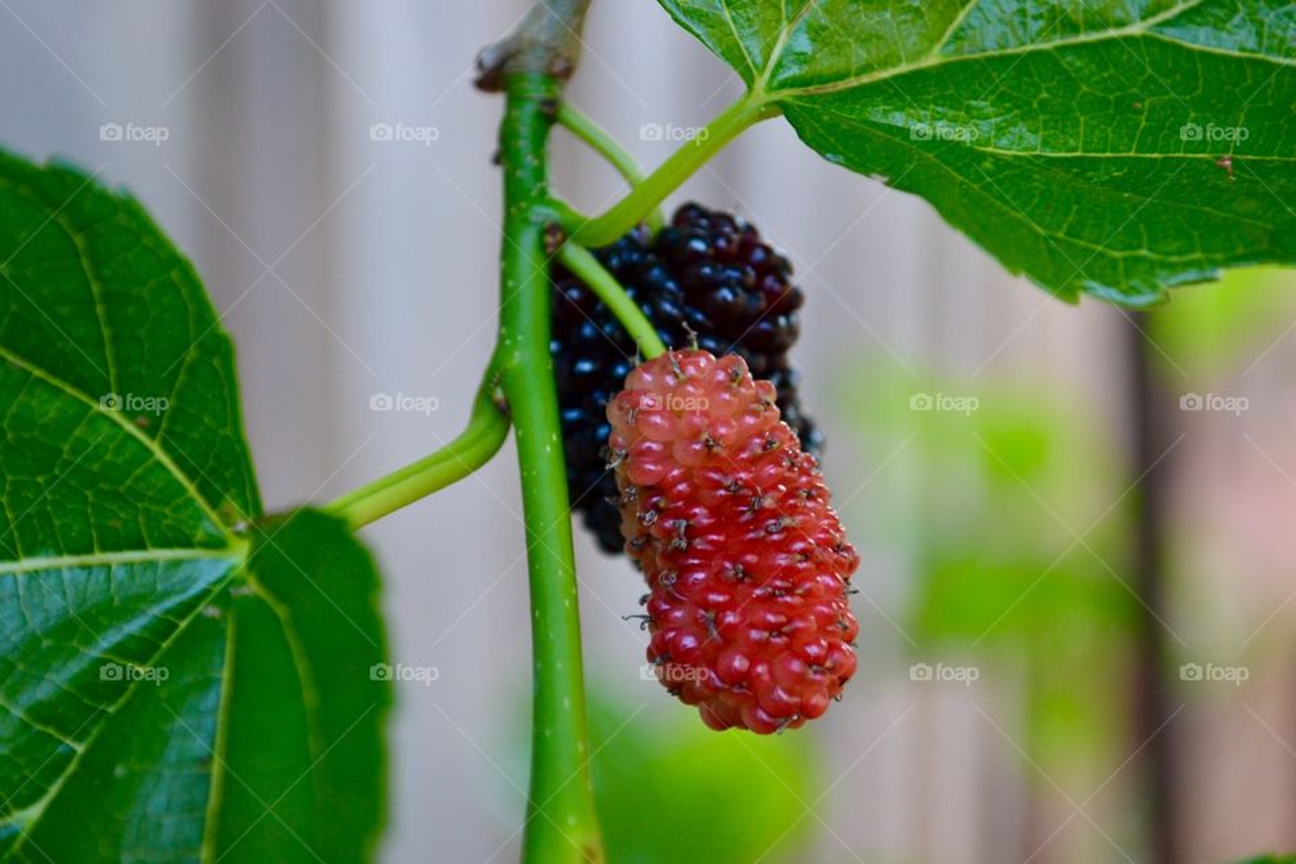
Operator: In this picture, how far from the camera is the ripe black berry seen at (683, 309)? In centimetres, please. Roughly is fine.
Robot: About 13 cm.
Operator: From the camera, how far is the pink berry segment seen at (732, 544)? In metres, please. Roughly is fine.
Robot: Somewhere near 0.11 m.
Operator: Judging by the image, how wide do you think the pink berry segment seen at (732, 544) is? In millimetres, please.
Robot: Around 12 mm, I'd say.
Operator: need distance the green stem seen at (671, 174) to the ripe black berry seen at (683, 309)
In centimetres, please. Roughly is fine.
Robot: ~2 cm
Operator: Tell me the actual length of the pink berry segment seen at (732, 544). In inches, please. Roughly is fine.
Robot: Maybe 1 in.
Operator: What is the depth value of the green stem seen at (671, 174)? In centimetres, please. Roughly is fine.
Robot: 11 cm or so.
